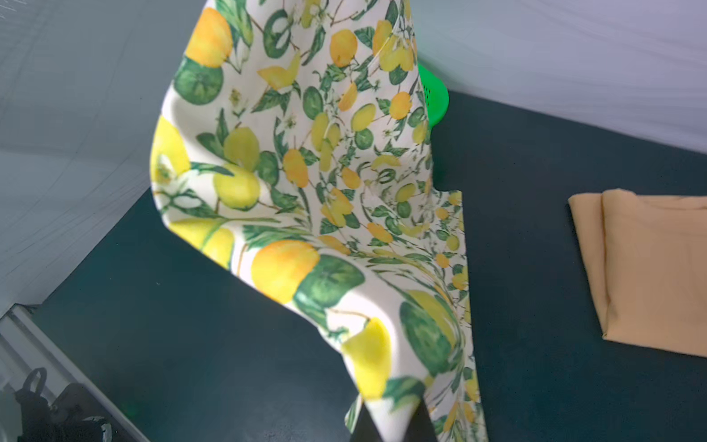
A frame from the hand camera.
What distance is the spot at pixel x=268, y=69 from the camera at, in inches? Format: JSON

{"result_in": 5.1}

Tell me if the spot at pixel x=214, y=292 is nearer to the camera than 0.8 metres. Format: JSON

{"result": true}

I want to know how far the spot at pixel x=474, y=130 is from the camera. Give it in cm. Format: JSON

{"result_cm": 55.0}

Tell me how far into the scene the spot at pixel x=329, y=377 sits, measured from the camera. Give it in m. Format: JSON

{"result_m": 0.421}

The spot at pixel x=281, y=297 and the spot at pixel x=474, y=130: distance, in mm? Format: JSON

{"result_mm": 555}

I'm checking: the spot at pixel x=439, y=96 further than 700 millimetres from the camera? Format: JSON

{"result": false}

